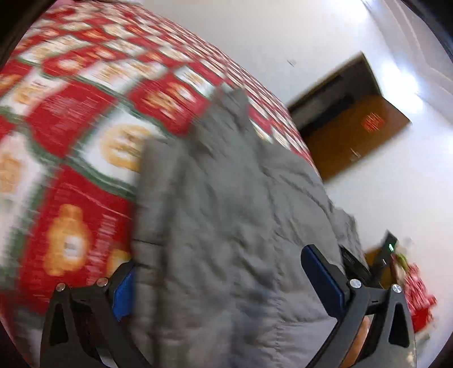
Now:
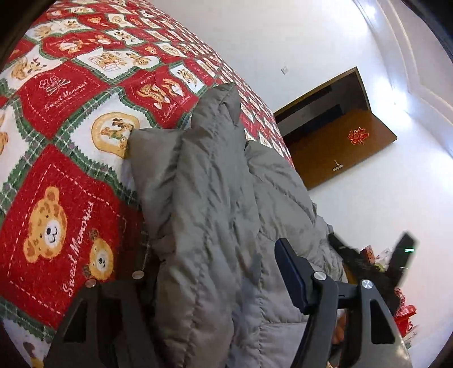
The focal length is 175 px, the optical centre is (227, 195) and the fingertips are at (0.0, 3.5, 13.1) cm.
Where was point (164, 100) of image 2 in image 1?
[172, 106]
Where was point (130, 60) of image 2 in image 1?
[133, 69]
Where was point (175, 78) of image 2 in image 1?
[182, 82]
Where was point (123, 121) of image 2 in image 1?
[132, 133]
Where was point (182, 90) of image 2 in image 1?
[190, 94]
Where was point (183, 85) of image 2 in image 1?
[190, 89]
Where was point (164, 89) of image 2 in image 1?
[171, 95]
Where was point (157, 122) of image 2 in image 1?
[167, 129]
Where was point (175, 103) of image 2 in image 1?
[183, 108]
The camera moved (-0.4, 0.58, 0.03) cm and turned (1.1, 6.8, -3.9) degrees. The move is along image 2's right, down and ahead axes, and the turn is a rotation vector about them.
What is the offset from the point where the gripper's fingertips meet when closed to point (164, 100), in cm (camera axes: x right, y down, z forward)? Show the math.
In image 1: (172, 106)
Lens distortion: too large to triangulate
Estimated depth ≈ 17.4 cm
Right of the camera ≈ -7.4 cm
Down from the camera ≈ -11.1 cm
From the fingertips = (right, down, depth) - fingertips = (-7.4, -11.1, 17.4) - (0.0, 3.5, 13.1) = (-7.4, -14.6, 4.3) cm
If I closed now, would that point be between the fingertips? no
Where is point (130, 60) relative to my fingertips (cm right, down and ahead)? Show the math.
In image 1: (133, 69)
Lens distortion: too large to triangulate
Estimated depth ≈ 15.0 cm
Right of the camera ≈ -12.7 cm
Down from the camera ≈ -17.7 cm
From the fingertips = (right, down, depth) - fingertips = (-12.7, -17.7, 15.0) - (0.0, 3.5, 13.1) = (-12.7, -21.2, 1.9) cm
If I closed now, would that point be between the fingertips? no
